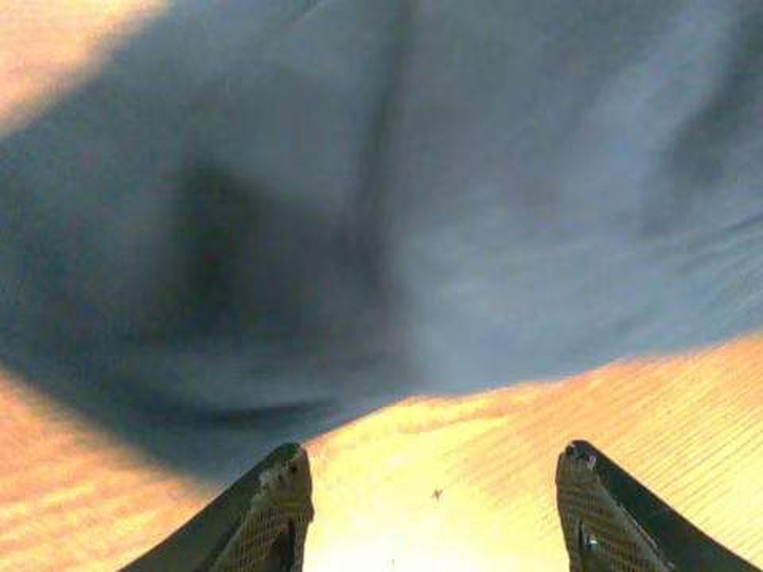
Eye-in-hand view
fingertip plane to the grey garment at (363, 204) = 23.3 centimetres.
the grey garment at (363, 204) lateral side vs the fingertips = Left.
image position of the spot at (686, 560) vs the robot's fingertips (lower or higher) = Lower.
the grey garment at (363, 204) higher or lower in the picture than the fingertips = Higher.
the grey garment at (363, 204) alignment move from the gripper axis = Left: 4.4 centimetres, then down: 2.1 centimetres.
